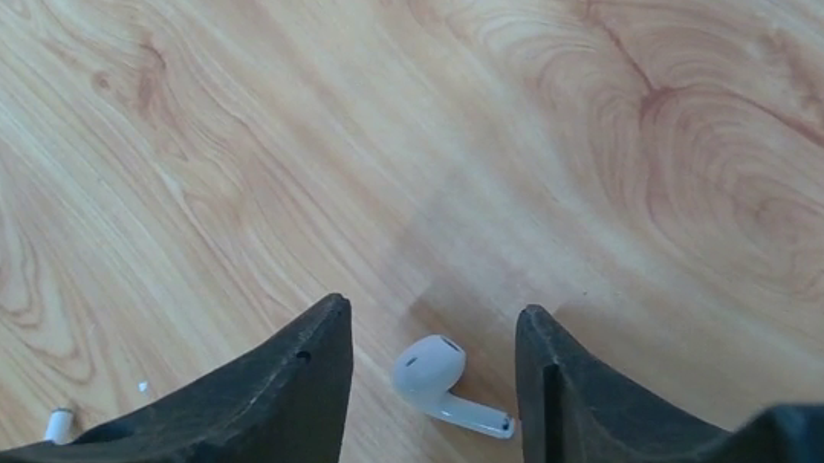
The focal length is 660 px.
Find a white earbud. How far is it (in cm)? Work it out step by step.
Pixel: (430, 364)
Endpoints: (406, 352), (511, 436)
Size in the image = √((511 − 406)² + (436 − 352)²) = 134 px
Actual size ≈ 3.3 cm
Distance from the camera = focal length × actual size / size in the image = 660 × 3.3 / 134 = 16.3 cm
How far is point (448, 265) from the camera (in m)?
0.170
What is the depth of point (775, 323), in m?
0.144
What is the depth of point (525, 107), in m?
0.170
